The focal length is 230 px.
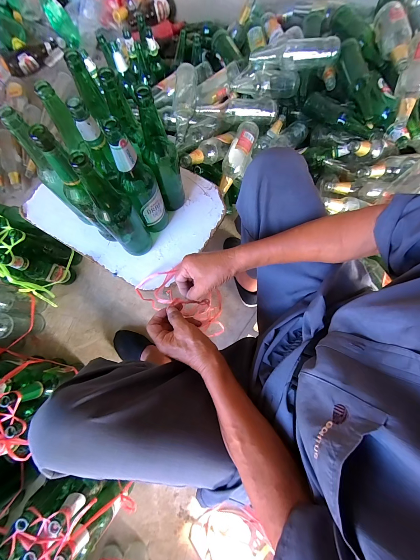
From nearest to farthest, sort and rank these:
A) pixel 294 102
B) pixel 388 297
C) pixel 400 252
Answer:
pixel 388 297
pixel 400 252
pixel 294 102

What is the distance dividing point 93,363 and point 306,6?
4.183 feet

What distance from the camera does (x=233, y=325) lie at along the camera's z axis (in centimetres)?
78.9

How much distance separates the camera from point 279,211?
417mm

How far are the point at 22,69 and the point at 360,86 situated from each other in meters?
1.23

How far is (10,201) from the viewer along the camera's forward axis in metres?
0.87

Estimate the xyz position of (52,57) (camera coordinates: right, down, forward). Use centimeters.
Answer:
(-65.1, -92.1, 97.0)

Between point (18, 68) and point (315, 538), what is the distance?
61.46 inches

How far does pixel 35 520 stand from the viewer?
1.517ft

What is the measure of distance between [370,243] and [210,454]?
38.2cm

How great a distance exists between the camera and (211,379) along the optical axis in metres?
0.35

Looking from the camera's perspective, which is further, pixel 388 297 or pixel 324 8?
pixel 324 8

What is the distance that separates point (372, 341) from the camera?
0.829ft

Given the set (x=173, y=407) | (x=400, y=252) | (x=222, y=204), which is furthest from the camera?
(x=222, y=204)

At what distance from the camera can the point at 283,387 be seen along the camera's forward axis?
341 millimetres

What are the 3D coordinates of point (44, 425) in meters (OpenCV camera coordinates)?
(-0.204, 0.179, 0.288)

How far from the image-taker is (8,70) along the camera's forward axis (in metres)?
0.92

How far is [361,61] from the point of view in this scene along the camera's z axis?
2.214 ft

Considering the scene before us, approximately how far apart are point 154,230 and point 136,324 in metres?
0.37

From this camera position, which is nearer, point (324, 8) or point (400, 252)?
point (400, 252)

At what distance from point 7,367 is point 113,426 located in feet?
1.75

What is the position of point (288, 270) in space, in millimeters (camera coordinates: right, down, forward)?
(146, -18, 436)

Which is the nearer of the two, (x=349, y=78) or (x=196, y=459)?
(x=196, y=459)
